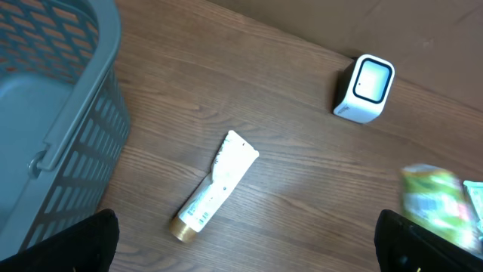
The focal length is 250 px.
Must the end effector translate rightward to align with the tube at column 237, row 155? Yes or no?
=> No
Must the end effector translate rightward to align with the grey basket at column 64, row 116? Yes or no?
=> No
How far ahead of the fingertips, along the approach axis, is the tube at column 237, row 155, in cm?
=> 33.1cm
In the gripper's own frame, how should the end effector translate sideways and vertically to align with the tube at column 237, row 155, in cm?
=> Left: 1.1cm, then down: 16.3cm
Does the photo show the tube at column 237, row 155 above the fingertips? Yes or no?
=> Yes
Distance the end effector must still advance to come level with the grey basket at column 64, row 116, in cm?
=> 11.1cm
